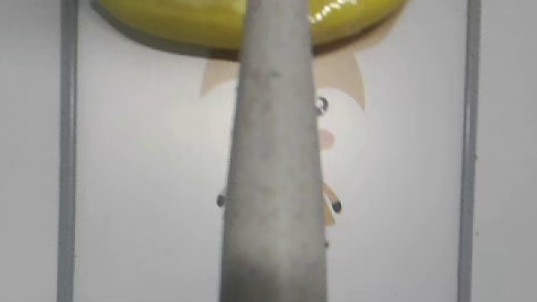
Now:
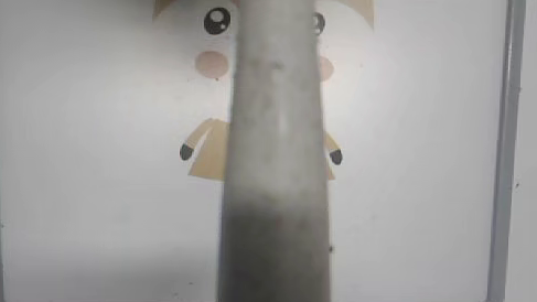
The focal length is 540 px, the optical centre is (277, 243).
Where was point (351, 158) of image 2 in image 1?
[348, 210]
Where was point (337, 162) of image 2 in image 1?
[337, 211]
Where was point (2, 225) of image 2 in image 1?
[75, 256]
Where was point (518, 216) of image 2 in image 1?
[479, 258]
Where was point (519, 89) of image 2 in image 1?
[477, 160]
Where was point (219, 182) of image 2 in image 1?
hidden
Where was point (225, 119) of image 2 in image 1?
hidden
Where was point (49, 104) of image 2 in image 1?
[117, 163]
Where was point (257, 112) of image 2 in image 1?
moved
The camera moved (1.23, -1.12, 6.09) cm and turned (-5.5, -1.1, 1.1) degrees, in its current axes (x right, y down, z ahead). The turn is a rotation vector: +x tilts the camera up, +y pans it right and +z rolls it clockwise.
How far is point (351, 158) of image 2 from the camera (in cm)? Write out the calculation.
Match in image 1: (348, 210)
Lens distortion: small
With the camera's turn undone = (348, 210) rotated by (5.5, 1.1, -1.1) degrees = (358, 156)
Disparity in x = 358 - 351 = 7 px, too small to triangulate
Depth ~ 22.6 cm
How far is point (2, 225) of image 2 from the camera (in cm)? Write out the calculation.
Match in image 1: (75, 256)
Lens distortion: small
With the camera's turn undone = (75, 256) rotated by (5.5, 1.1, -1.1) degrees = (86, 208)
Disparity in x = 86 - 2 = 84 px
Pixels from centre = 86 - 277 = -191 px
Depth = (focal length * move right - pixels from centre * move ahead) / disparity = (540 * 1.23 - (-191) * 6.09) / 84 = (664.2 - (-1163.19)) / 84 = 1827.39 / 84 = 21.8 cm
